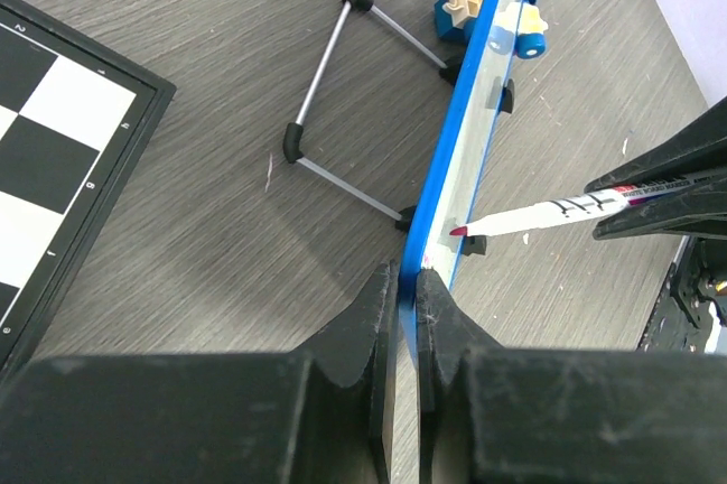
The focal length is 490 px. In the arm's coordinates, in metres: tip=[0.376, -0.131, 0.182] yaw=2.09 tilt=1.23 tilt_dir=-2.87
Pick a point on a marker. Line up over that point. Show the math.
Marker: at (559, 212)
Going straight down, the gripper lands at: (243, 314)
Error right in the picture ≈ 0.065 m
Error up in the picture ≈ 0.030 m
Picture right, in the arm's axes = (cos(yaw), sin(yaw)) = (cos(2.09), sin(2.09)) = (-0.496, 0.868)
Picture up, in the arm's axes = (-sin(yaw), cos(yaw)) = (-0.868, -0.496)
Move = error right · picture right + error up · picture up = 0.065 · (-0.496, 0.868) + 0.030 · (-0.868, -0.496) = (-0.058, 0.042) m
New position = tip + move = (0.376, -0.131) + (-0.058, 0.042) = (0.318, -0.089) m
Distance to move = √((-0.058)² + 0.042²) = 0.072 m
Lined up before the move (within 0.02 m)? 0.072 ≥ 0.02, so no
